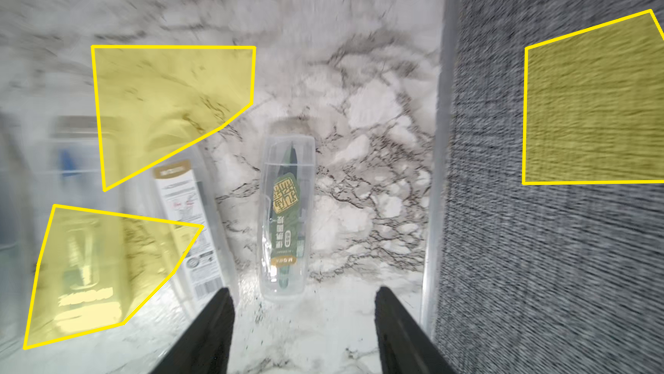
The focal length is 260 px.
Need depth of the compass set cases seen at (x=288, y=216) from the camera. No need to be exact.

Approx. 218 mm.

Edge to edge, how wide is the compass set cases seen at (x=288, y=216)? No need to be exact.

Approx. 45 mm.

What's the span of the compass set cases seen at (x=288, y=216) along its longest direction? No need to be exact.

Approx. 136 mm.

